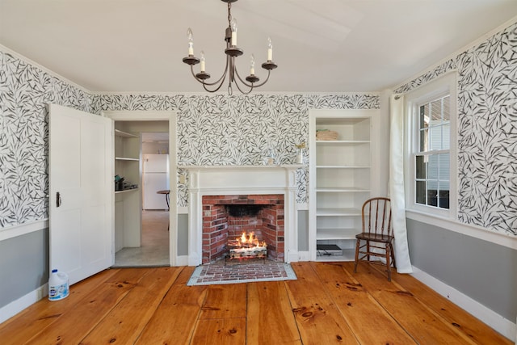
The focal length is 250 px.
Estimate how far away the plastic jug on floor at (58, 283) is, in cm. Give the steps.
Edge pixels: (55, 268), (55, 301)
True span ≈ 33.2 cm
Span in the image = 301 − 268 = 33 px
Depth = focal length × true span / span in the image = 250 × 33.2 / 33 = 251.5 cm
